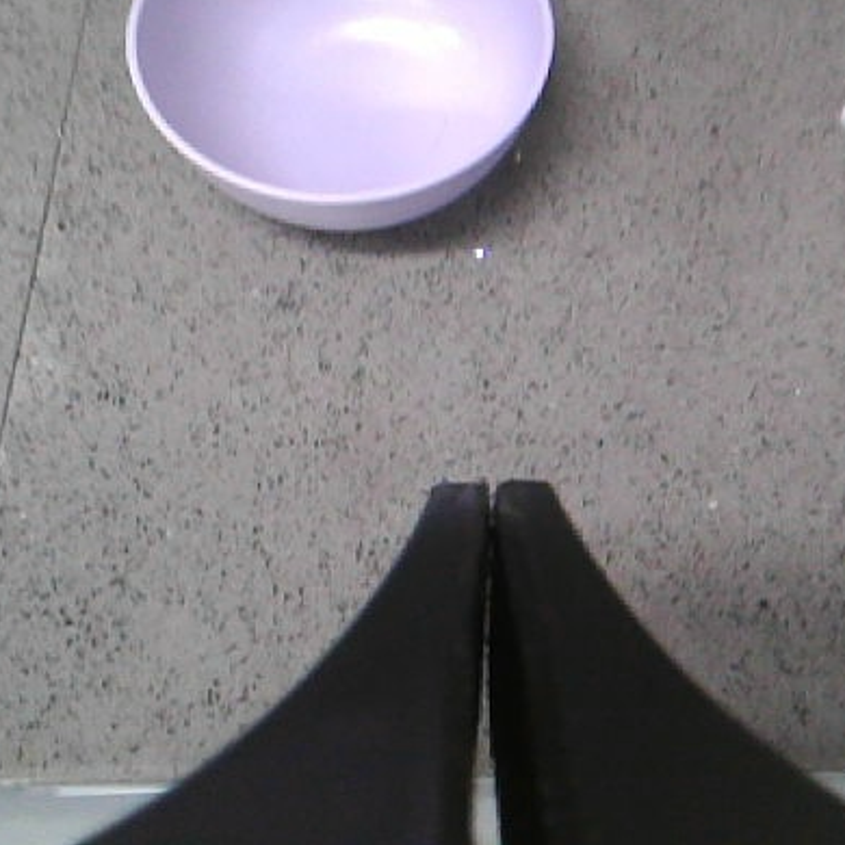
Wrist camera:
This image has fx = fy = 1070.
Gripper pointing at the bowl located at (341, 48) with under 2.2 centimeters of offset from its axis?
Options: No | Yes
No
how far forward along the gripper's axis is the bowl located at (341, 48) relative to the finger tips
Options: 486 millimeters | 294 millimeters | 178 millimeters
294 millimeters
